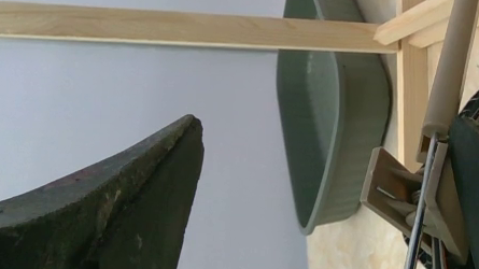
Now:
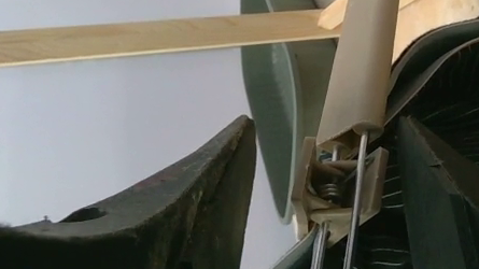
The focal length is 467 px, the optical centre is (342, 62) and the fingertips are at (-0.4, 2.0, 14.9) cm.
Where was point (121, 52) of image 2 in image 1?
[183, 40]
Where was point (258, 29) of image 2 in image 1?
[315, 35]
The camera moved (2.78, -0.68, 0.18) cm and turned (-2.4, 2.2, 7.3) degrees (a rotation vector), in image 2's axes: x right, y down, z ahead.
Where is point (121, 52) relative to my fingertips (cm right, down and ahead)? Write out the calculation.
Match in image 1: (183, 40)
Lens distortion: small
Without the rotation = (183, 40) rotated by (2.4, -2.2, -7.3) degrees = (160, 42)
Shift in x = 160 - 121 = 39 px
Pixels from centre = 160 - 342 = -182 px
Depth = (focal length * move right - pixels from centre * move ahead) / shift = (467 * 2.78 - (-182) * 0.18) / 39 = (1298.26 - (-32.76)) / 39 = 1331.02 / 39 = 34.1 cm
Right of the camera ~ -16.3 cm
Down from the camera ~ -0.7 cm
From the fingertips = (right, down, depth) - fingertips = (-16.3, -0.7, 34.1) - (-0.4, 2.0, 14.9) = (-15.9, -2.7, 19.2) cm
Would the fingertips close on that exact spot? no
